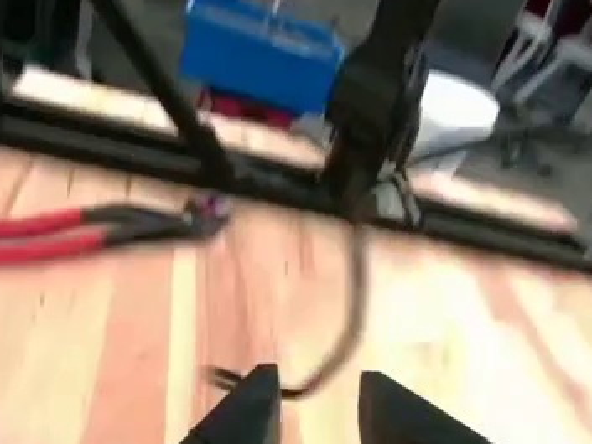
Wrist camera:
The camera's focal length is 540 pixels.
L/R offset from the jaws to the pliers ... 0.12m left
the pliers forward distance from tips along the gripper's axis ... 0.34m
